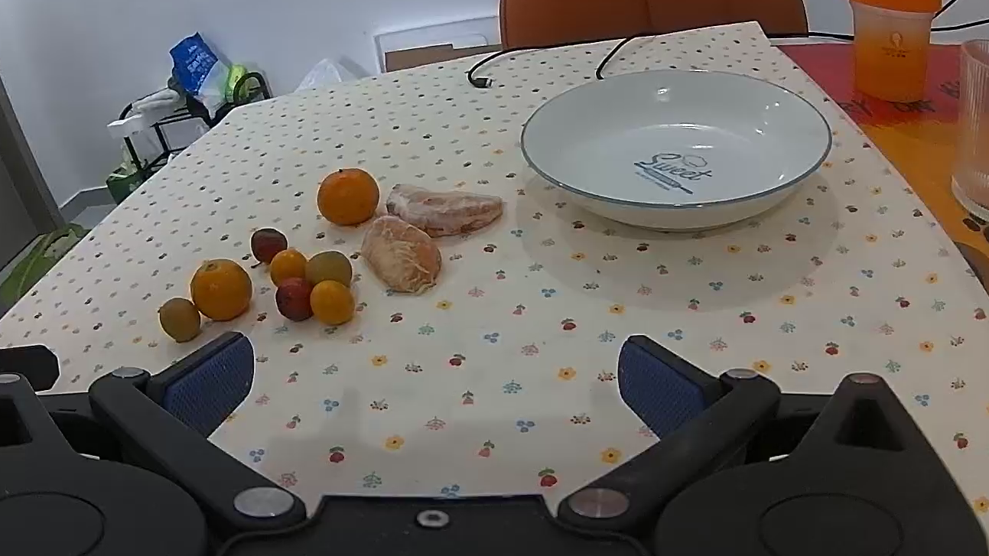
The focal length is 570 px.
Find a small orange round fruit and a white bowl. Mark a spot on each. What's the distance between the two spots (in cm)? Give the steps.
Small orange round fruit: pixel (346, 191), depth ≈ 39.3 cm
White bowl: pixel (669, 150), depth ≈ 38.3 cm
Offset in the image plane ≈ 23.0 cm
Depth offset = 39.3 - 38.3 = 1.0 cm
Total distance = sqrt(offset in the image plane^2 + depth offset^2) = sqrt(23.0^2 + 1.0^2) = 23.0 cm
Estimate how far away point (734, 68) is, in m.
0.509
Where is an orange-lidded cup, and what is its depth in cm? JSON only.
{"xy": [895, 8], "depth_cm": 34.3}
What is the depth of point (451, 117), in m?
0.536
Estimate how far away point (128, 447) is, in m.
0.070
